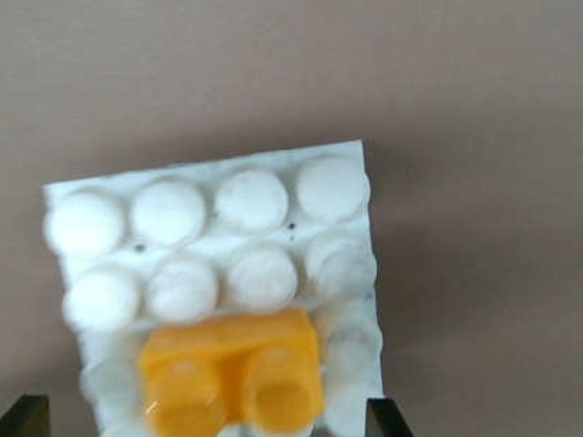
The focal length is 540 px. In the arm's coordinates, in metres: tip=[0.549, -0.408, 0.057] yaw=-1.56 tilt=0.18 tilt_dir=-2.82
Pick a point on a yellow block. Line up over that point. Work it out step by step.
Yellow block: at (233, 375)
Where the gripper would land: (210, 390)
Offset right in the image ≈ 0.008 m
Offset up in the image ≈ -0.002 m
Image right, in the arm's axes = (cos(yaw), sin(yaw)) = (cos(-1.56), sin(-1.56)) = (0.011, -1.000)
Image up, in the arm's axes = (-sin(yaw), cos(yaw)) = (1.000, 0.011)
Move = offset right × image right + offset up × image up = 0.008 × (0.011, -1.000) + (-0.002) × (1.000, 0.011) = (-0.002, -0.008) m
New position = tip + move = (0.549, -0.408) + (-0.002, -0.008) = (0.547, -0.416) m
Distance to move = √((-0.002)² + (-0.008)²) = 0.008 m
Already lined up (within 0.02 m)? 0.008 < 0.02, so yes
